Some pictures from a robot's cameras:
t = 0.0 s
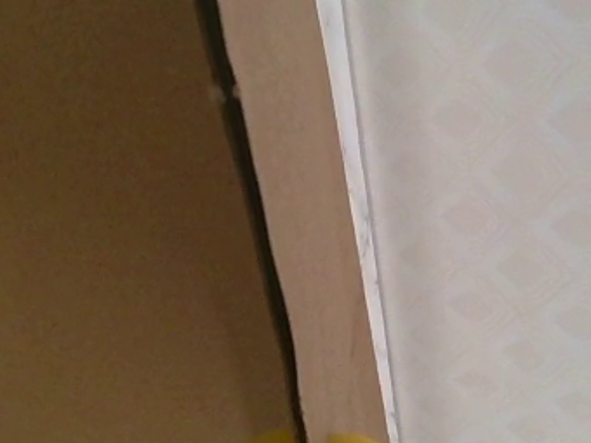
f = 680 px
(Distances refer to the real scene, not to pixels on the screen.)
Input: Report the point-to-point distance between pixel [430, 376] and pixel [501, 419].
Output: 0.059m.
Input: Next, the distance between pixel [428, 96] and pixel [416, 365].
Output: 0.204m.
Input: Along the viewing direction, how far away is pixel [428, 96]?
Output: 0.416m.
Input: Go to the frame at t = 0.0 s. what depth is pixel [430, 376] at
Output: 0.499m.
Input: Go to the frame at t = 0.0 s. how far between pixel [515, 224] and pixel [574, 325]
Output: 0.074m.
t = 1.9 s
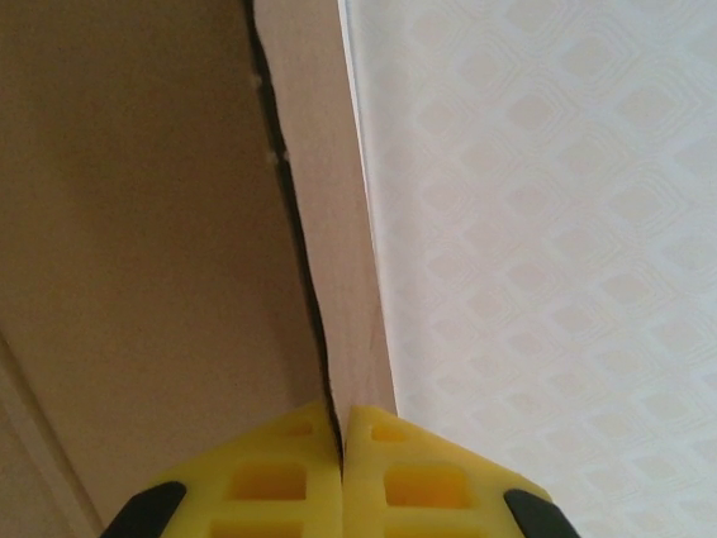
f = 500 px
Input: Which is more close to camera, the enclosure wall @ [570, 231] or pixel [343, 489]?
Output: Pixel [343, 489].
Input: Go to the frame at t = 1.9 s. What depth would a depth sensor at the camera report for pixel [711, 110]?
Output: 0.302m.
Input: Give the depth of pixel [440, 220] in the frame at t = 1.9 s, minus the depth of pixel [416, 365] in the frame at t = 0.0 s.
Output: -0.077m.
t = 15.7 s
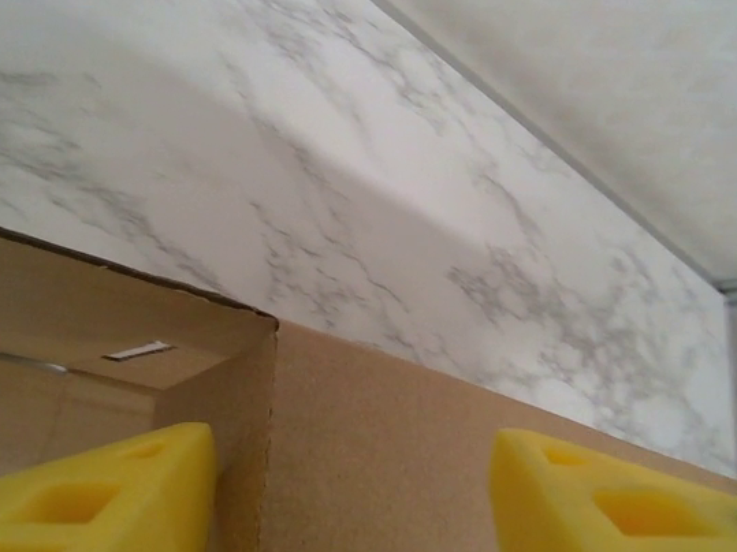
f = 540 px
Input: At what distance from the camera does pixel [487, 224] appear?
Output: 0.417m.
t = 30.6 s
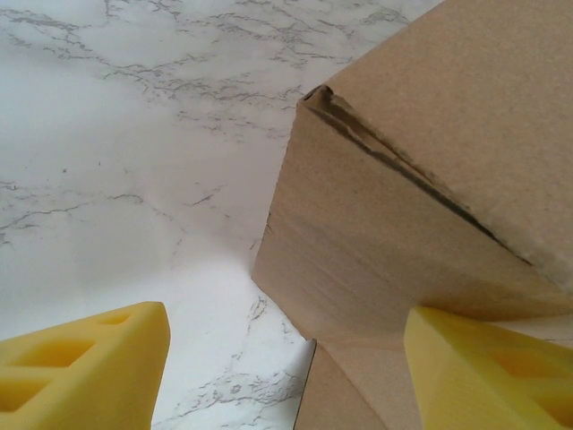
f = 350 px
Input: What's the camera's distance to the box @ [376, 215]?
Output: 0.078m.
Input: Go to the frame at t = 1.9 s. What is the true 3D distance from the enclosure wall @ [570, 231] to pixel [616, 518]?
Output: 0.280m.
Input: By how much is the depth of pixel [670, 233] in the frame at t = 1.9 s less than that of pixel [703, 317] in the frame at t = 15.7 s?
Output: 0.348m.
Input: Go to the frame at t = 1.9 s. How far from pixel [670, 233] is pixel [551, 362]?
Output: 0.142m.
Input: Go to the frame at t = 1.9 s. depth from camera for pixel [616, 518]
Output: 0.453m.
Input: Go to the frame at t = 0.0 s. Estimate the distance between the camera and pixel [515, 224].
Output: 0.413m.
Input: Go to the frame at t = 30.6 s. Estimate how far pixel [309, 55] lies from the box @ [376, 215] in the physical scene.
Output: 0.200m.
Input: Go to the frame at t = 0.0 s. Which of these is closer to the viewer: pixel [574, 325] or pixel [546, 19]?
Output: Pixel [546, 19].
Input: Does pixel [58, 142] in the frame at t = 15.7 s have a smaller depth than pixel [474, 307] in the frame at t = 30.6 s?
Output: No.
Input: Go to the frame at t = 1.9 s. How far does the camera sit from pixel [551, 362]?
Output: 0.424m.
